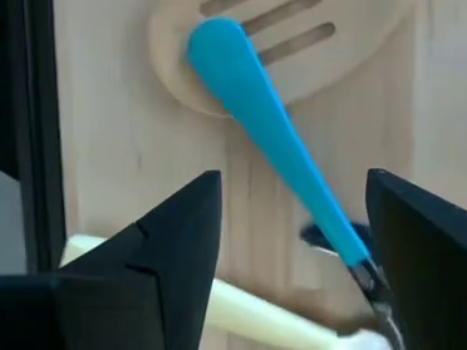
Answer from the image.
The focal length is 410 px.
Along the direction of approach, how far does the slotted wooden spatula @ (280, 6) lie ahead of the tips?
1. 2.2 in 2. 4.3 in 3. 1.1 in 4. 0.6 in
1
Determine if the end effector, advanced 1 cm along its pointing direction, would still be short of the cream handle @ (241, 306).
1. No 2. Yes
2
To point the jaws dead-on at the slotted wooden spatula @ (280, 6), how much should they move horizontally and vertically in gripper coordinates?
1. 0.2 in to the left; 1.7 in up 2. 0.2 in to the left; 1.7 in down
1
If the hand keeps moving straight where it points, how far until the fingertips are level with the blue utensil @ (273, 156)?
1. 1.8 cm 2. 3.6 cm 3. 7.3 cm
2
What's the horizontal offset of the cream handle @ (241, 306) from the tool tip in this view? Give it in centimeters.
1.9 cm to the left.
